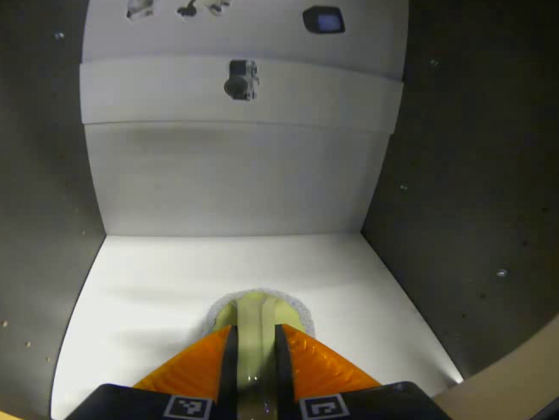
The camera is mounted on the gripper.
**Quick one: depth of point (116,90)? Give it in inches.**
9.1 inches.

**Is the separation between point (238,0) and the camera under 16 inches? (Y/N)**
Y.

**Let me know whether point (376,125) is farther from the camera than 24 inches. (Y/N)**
N.

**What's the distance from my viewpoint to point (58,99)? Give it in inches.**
6.6 inches.

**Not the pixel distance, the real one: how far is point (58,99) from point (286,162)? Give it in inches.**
10.4 inches.

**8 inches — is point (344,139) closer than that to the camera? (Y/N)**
N.

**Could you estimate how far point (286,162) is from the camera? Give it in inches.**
12.9 inches.

